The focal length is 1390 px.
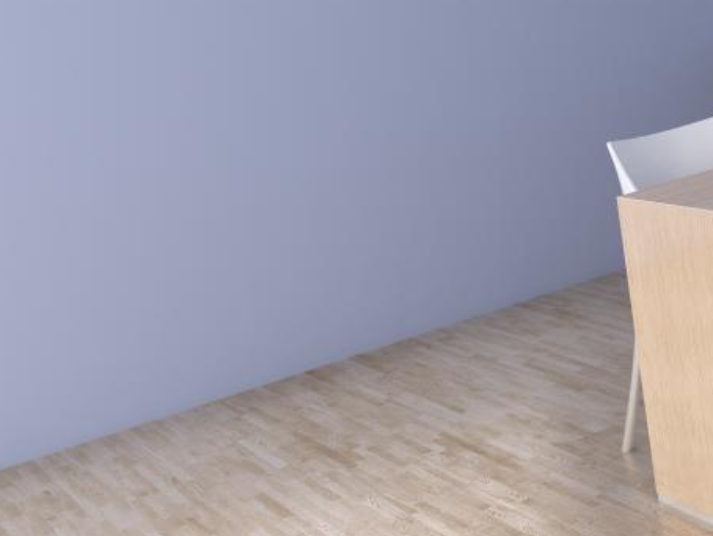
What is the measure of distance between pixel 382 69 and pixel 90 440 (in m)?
1.48

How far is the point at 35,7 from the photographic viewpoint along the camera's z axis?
13.5 feet

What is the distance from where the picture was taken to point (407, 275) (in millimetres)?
4767

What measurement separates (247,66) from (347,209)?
583mm

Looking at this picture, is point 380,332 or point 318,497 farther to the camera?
point 380,332

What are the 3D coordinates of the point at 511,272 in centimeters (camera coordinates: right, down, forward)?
(55, 2, 495)

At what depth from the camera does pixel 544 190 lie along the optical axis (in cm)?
497

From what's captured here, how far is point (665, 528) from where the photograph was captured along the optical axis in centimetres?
303

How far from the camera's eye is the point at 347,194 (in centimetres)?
463

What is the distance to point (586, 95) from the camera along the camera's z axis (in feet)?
16.4

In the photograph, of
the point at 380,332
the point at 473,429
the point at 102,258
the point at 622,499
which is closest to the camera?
the point at 622,499

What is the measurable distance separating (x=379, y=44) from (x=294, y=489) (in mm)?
1617

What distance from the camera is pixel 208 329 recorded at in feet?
14.7

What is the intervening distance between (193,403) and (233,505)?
0.88 meters

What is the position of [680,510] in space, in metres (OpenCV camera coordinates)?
(0.73, 0.54, 3.10)

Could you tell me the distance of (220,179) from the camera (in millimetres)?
4425

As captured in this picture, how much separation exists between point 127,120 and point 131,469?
3.37 feet

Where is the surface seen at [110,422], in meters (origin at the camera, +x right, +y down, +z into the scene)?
(-0.73, 0.46, 4.38)

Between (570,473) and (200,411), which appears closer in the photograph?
(570,473)

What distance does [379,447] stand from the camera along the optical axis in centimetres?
385

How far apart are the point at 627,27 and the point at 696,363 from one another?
94.9 inches

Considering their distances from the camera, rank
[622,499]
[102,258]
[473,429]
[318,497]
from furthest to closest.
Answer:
[102,258], [473,429], [318,497], [622,499]
